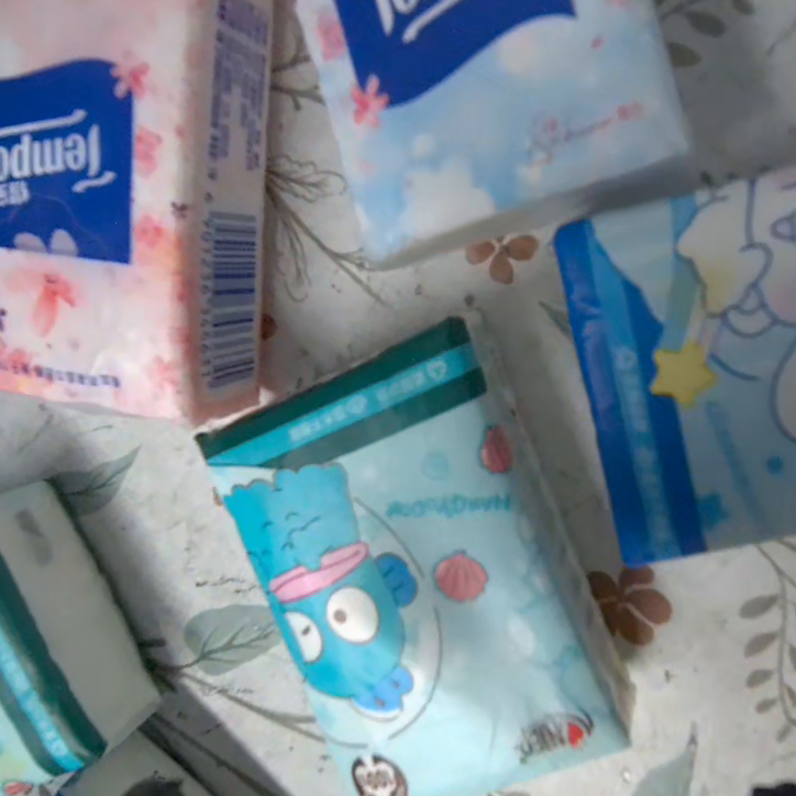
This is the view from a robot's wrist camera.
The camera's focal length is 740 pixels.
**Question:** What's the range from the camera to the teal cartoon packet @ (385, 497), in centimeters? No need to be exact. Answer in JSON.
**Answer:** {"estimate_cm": 12}

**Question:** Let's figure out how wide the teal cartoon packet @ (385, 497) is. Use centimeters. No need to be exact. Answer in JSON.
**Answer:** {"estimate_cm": 5}

